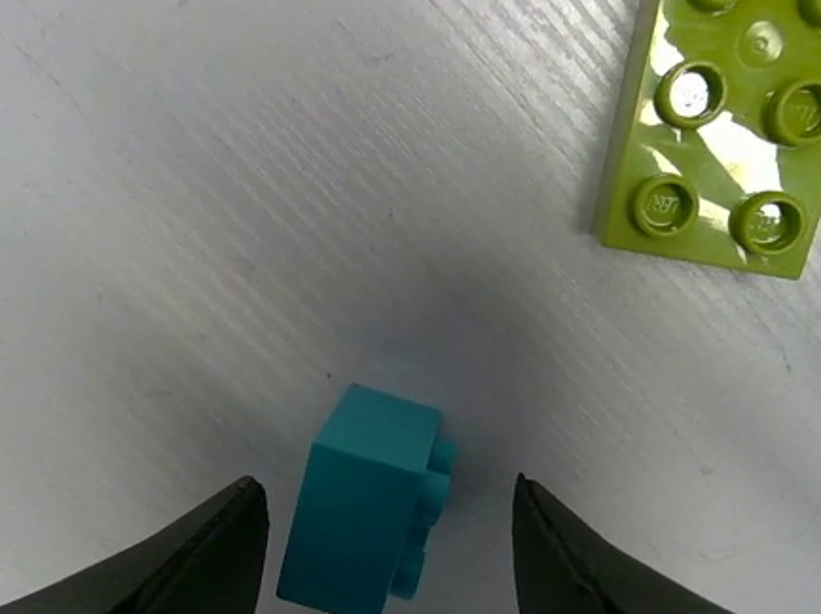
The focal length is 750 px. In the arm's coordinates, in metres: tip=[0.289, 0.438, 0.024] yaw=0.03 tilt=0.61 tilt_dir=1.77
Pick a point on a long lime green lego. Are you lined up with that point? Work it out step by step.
Long lime green lego: pixel (753, 38)
Where the gripper would land if lowered straight down: (388, 497)
Gap right in the picture ≈ 0.055 m
Gap up in the picture ≈ 0.080 m
Picture right, in the arm's axes = (cos(yaw), sin(yaw)) = (cos(0.03), sin(0.03)) = (1.000, 0.030)
Picture up, in the arm's axes = (-sin(yaw), cos(yaw)) = (-0.030, 1.000)
Move = gap right * picture right + gap up * picture up = 0.055 * (1.000, 0.030) + 0.080 * (-0.030, 1.000) = (0.053, 0.082) m
Target = tip + move = (0.289, 0.438) + (0.053, 0.082) = (0.342, 0.520) m
Length of the move = sqrt(0.053^2 + 0.082^2) = 0.098 m
Lined up (within 0.02 m)? 0.098 >= 0.02, so no
